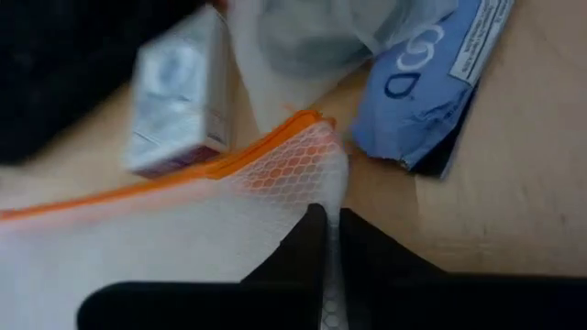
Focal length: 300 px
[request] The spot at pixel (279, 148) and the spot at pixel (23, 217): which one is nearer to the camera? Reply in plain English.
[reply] Of the spot at pixel (279, 148) and the spot at pixel (23, 217), the one in front from the camera's view is the spot at pixel (279, 148).
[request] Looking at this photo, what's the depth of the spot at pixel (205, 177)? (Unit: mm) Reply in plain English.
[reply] By my estimate, the spot at pixel (205, 177) is 149mm from the camera.
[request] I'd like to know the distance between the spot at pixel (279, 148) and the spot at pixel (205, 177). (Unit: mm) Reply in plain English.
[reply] The real-world distance between the spot at pixel (279, 148) and the spot at pixel (205, 177) is approximately 45mm.
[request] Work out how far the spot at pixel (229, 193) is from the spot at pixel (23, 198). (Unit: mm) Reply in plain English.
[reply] Measured in 3D, the distance from the spot at pixel (229, 193) to the spot at pixel (23, 198) is 276mm.
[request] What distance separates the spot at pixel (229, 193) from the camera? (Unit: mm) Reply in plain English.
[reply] From the viewpoint of this photo, the spot at pixel (229, 193) is 139mm away.
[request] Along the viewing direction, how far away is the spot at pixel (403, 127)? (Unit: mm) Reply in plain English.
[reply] The spot at pixel (403, 127) has a depth from the camera of 99mm.
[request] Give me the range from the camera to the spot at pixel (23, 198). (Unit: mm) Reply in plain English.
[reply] The z-distance from the camera to the spot at pixel (23, 198) is 286mm.
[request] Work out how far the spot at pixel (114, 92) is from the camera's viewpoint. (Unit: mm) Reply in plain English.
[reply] The distance from the camera to the spot at pixel (114, 92) is 249mm.
